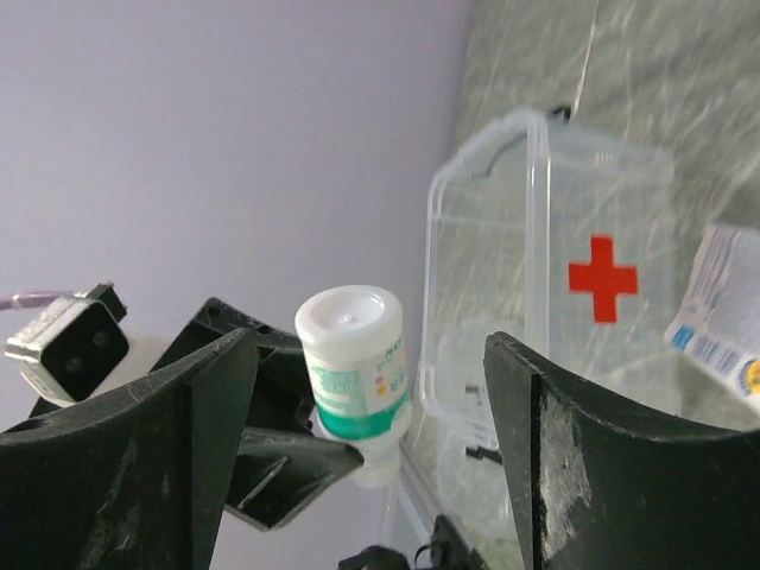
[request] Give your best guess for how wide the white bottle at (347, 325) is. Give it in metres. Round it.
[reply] ~0.04 metres.
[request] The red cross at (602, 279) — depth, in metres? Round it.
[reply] ~0.30 metres.
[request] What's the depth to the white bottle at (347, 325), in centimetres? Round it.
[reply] ~19 centimetres.
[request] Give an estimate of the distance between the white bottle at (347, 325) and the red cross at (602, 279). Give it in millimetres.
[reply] ~187 millimetres.
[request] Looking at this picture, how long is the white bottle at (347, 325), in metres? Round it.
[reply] ~0.10 metres.
